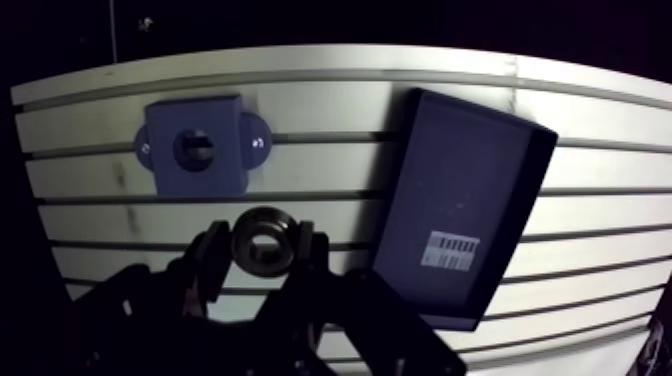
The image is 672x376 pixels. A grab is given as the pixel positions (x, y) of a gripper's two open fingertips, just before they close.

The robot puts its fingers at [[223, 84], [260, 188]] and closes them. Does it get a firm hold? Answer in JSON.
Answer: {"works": true}

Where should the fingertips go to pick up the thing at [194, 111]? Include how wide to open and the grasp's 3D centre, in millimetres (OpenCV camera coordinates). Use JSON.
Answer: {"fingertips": [[234, 86], [249, 192]], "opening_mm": 88, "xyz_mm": [-71, -45, 296]}

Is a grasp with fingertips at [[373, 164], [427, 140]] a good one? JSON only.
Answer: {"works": true}

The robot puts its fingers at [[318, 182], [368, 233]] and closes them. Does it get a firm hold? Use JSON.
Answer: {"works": false, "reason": "finger_hits_object"}

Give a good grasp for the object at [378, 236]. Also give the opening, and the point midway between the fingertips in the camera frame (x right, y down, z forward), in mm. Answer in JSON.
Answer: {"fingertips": [[378, 172], [409, 179]], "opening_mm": 27, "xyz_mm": [50, -18, 304]}

